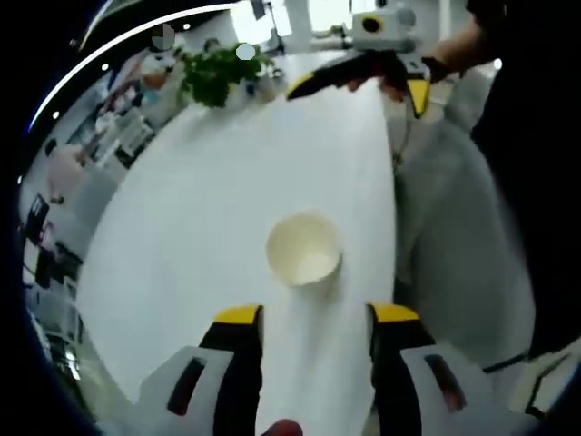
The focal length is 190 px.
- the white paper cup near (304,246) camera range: 0.189 m.
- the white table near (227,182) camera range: 0.416 m.
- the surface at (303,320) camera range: 0.247 m.
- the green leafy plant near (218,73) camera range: 0.445 m.
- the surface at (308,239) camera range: 0.191 m.
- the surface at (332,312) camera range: 0.248 m.
